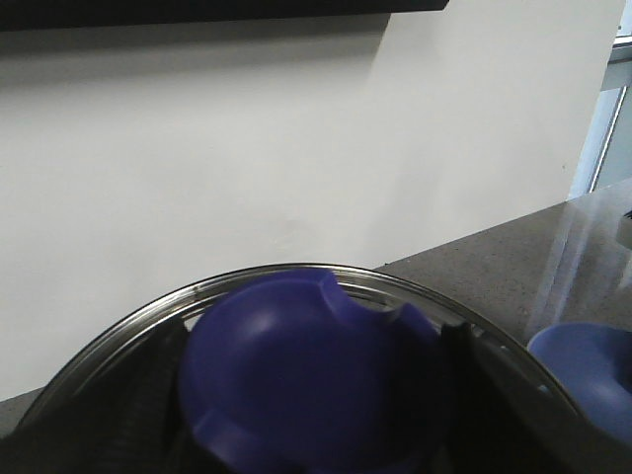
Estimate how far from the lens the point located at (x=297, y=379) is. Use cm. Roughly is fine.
11
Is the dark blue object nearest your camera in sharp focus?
No, the dark blue object close to the camera looks blurry.
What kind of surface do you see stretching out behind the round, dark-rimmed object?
It is a smooth, dark grey surface, like a countertop, with a plain pale area beside it.
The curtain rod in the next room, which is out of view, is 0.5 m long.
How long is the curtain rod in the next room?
The curtain rod in the next room is 0.5 m long.
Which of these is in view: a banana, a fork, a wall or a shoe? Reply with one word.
Wall
